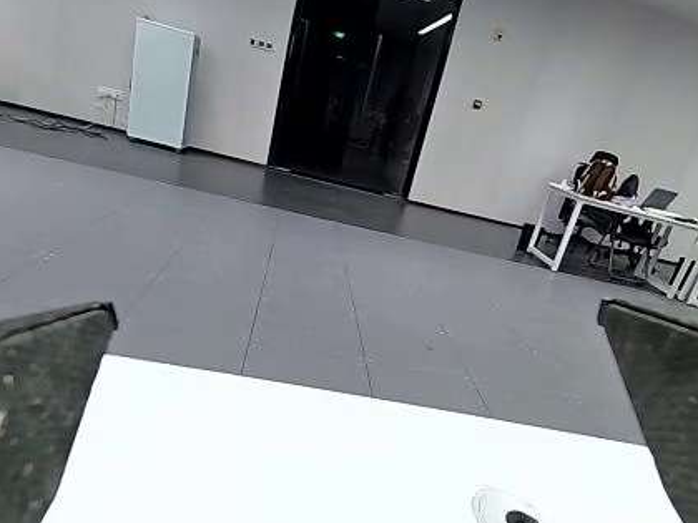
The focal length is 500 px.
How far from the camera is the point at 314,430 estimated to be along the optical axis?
441 millimetres

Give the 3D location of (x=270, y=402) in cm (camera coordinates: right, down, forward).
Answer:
(-7.4, 13.3, 46.8)

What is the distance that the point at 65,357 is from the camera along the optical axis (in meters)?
0.083

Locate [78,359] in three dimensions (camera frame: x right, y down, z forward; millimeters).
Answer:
(-45, 17, 87)

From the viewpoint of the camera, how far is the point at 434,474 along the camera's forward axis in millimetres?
418

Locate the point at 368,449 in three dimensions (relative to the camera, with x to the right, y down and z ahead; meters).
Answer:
(0.017, 0.166, 0.432)

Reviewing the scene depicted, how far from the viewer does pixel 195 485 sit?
0.355 metres

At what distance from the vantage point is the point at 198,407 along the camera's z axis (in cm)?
43.9

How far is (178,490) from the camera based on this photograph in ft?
1.143

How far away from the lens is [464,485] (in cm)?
41.2

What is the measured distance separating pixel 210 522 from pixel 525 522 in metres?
0.244

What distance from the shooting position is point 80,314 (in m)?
0.088

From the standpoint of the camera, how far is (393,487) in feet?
1.285
